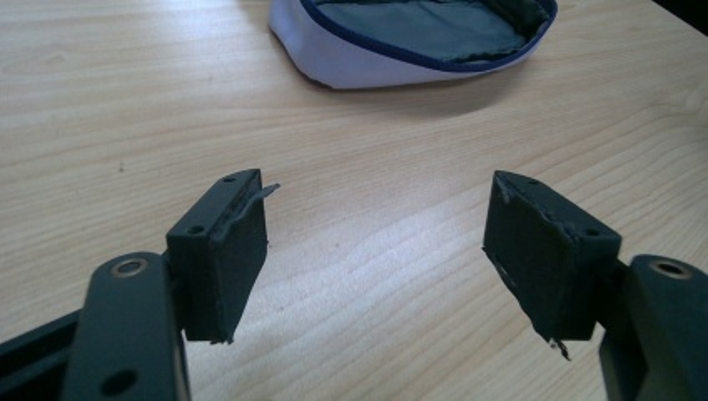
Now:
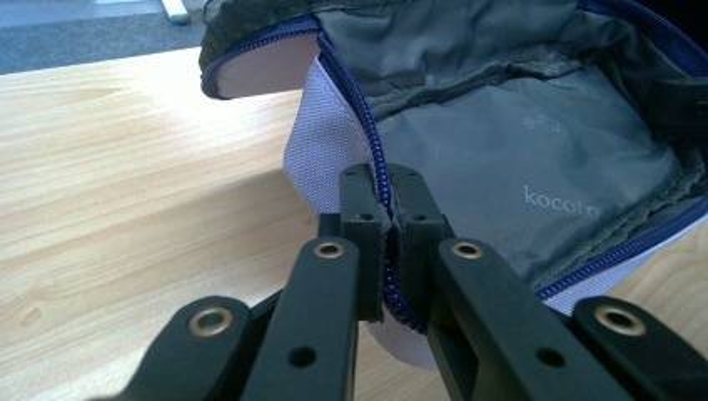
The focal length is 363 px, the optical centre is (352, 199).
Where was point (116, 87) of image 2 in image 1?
out of view
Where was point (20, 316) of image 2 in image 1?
[46, 58]
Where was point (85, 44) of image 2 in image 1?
out of view
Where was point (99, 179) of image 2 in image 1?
out of view
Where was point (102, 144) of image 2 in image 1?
out of view
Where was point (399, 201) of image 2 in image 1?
moved
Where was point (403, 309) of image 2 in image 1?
moved
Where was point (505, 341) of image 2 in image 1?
on the gripper
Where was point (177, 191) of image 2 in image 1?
out of view
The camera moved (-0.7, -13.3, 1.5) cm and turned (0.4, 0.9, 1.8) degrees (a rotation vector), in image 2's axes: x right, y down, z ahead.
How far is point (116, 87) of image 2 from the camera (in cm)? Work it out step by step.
Same point in image 1: out of view, so can't triangulate
Estimated depth ≈ 28.7 cm
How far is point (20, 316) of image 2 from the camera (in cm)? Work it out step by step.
Same point in image 1: (46, 58)
Lens distortion: small
With the camera's turn undone = (46, 58) rotated by (-0.4, -0.9, -1.8) degrees = (33, 69)
Disparity in y = 69 - 316 = -247 px
Pixels from centre = 69 - 199 = -130 px
Depth = (focal length · move down - pixels from centre · move ahead) / disparity = (363 · (-13.3) - (-130) · 1.5) / (-247) = (-4827.9 - (-195)) / (-247) = -4632.9 / (-247) = 18.8 cm
